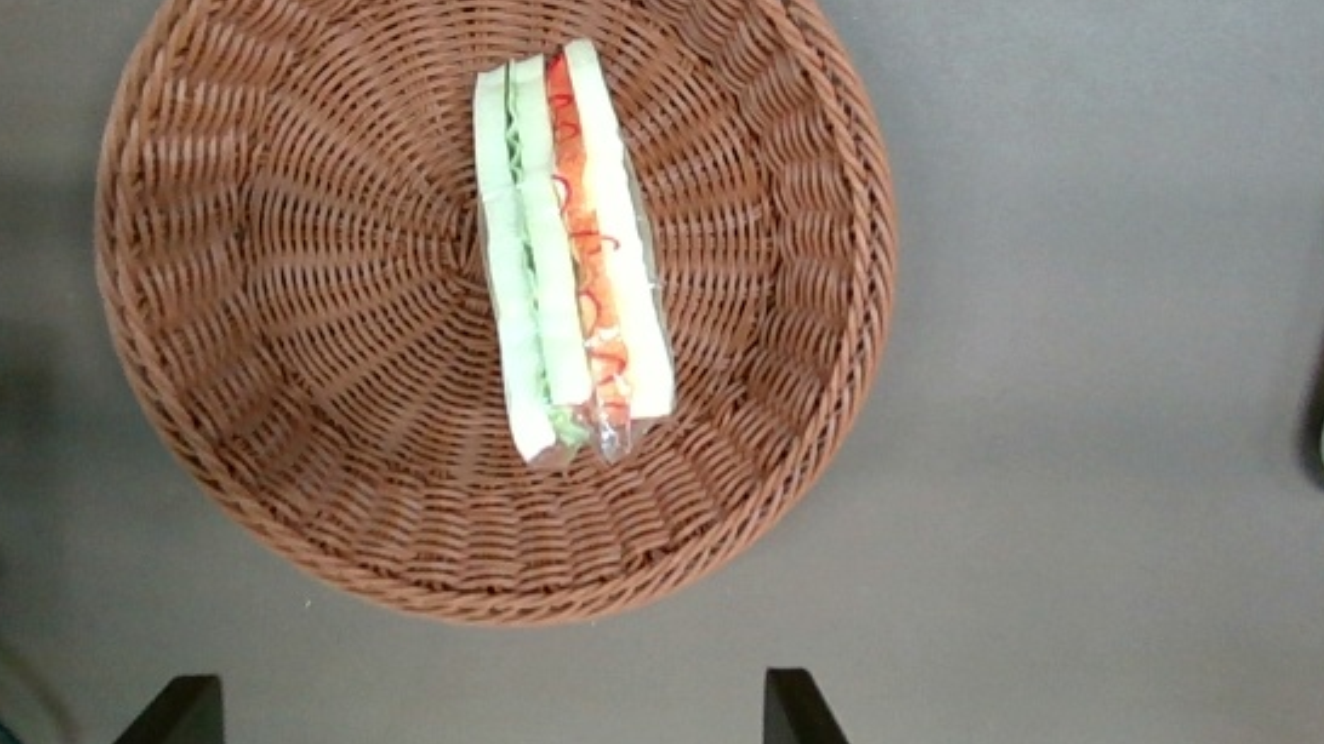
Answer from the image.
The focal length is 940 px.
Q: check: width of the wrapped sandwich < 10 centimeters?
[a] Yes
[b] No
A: a
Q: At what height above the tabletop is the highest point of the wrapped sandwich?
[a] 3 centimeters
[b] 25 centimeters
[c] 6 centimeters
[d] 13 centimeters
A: d
